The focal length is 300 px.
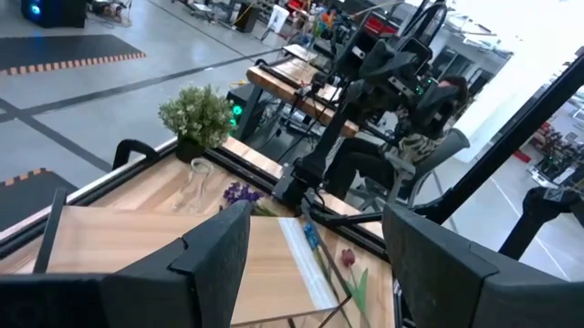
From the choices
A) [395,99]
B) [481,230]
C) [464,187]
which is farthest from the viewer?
[481,230]

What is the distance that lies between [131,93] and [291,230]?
8.247ft

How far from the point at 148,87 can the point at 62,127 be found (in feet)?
3.249

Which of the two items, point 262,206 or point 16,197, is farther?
point 16,197

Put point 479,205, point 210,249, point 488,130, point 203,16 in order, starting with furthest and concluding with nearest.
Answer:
1. point 203,16
2. point 488,130
3. point 479,205
4. point 210,249

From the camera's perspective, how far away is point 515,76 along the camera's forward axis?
4.256 metres

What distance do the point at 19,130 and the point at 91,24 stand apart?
2.090 meters

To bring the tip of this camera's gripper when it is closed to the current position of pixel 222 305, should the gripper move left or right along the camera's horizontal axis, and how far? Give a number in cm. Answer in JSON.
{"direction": "left", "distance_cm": 3.0}

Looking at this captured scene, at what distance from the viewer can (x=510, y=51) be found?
424.3 cm

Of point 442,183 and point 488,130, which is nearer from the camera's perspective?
point 442,183

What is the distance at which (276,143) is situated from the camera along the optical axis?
2713mm

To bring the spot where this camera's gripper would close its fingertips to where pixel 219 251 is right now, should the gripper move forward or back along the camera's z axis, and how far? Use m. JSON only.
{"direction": "back", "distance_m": 0.034}

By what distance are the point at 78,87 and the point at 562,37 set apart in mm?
5635

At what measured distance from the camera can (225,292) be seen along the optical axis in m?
0.083

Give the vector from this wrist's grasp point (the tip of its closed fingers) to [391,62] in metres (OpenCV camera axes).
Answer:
(0.113, -0.150, 0.260)

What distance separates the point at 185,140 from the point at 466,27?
5082 mm

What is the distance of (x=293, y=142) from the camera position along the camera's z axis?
287.9cm

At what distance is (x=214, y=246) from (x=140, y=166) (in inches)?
29.33

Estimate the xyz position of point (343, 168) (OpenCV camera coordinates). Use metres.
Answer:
(0.404, 0.013, 2.406)

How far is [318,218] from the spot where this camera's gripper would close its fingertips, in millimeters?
786

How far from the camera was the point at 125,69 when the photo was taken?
109.67 inches

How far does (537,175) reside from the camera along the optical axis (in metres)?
4.788

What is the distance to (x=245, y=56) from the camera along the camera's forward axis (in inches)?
182.44

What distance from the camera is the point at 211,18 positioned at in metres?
5.164

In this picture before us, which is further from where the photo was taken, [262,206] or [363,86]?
[262,206]

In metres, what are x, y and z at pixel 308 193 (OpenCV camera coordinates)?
(0.046, 0.083, 0.907)

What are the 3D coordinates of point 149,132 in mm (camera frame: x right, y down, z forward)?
(-1099, -258, 2237)
